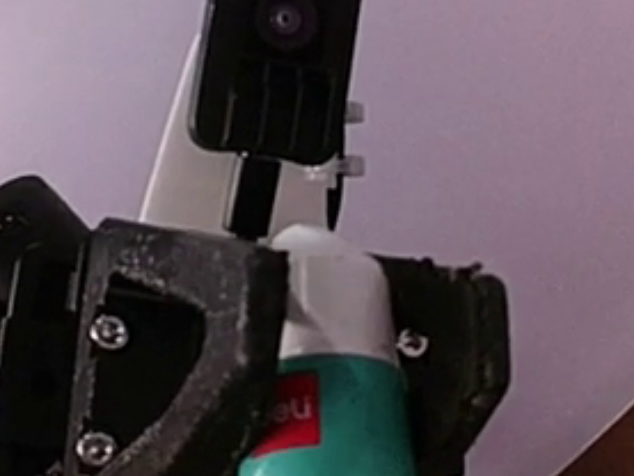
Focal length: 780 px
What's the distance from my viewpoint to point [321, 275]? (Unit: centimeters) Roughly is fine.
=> 10
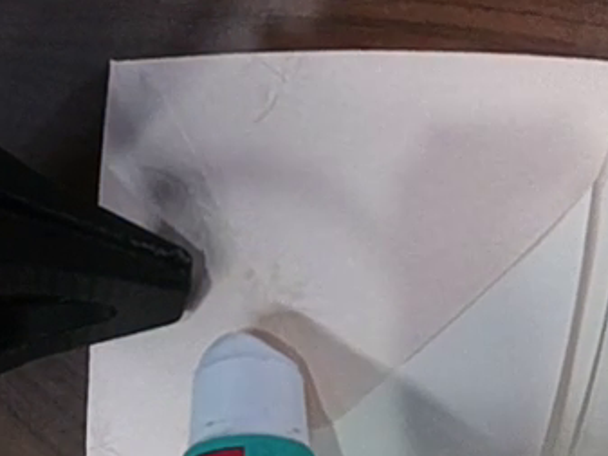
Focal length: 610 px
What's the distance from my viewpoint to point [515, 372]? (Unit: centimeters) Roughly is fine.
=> 10
